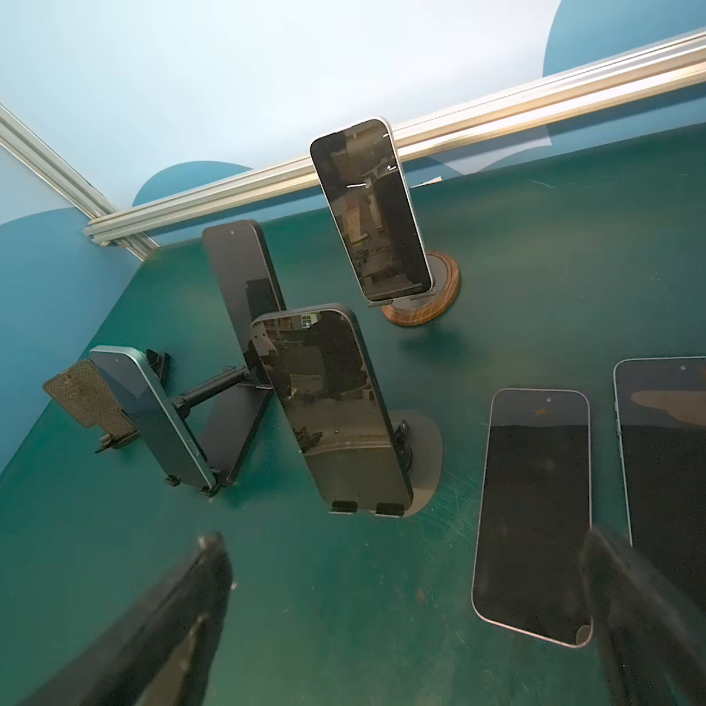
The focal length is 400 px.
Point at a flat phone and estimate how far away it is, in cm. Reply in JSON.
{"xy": [533, 513], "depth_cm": 26.7}
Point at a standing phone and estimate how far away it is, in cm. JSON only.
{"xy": [154, 409], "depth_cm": 33.6}
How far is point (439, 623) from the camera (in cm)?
25.8
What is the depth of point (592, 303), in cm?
33.7
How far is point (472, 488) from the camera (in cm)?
29.6
